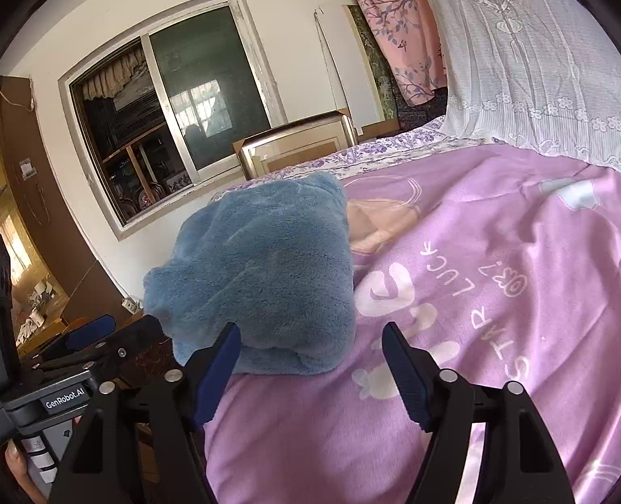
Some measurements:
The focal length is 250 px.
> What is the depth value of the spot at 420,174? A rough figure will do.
44 centimetres
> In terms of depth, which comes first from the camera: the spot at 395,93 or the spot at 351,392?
The spot at 351,392
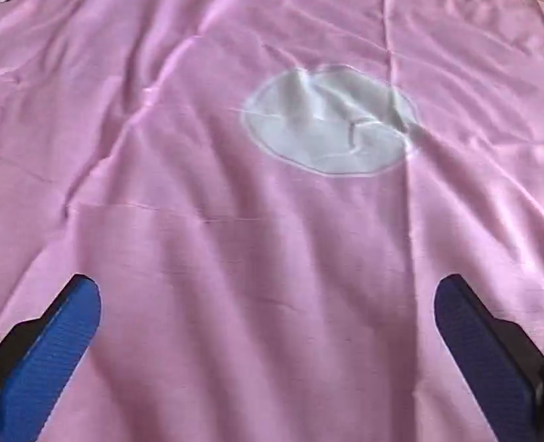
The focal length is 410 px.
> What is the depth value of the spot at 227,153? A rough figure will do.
30 centimetres
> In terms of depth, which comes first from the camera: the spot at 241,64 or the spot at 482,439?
The spot at 482,439
